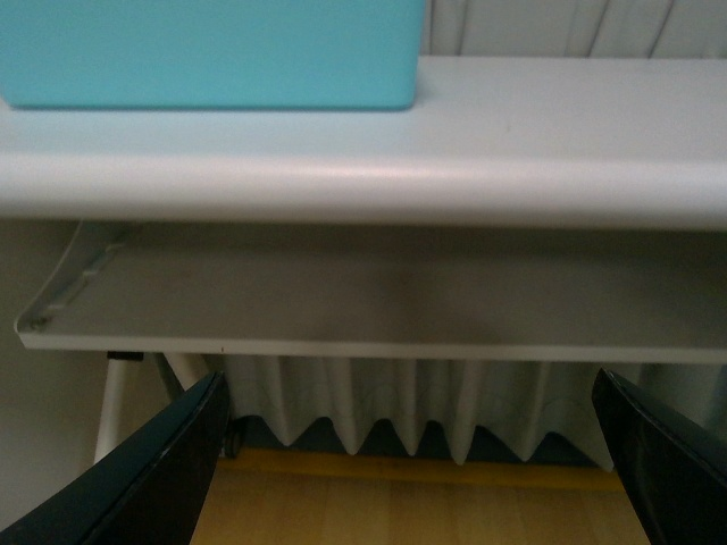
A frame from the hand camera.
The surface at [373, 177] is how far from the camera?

7.2 inches

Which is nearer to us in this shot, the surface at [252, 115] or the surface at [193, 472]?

the surface at [193, 472]

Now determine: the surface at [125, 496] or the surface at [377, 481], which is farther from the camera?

the surface at [377, 481]

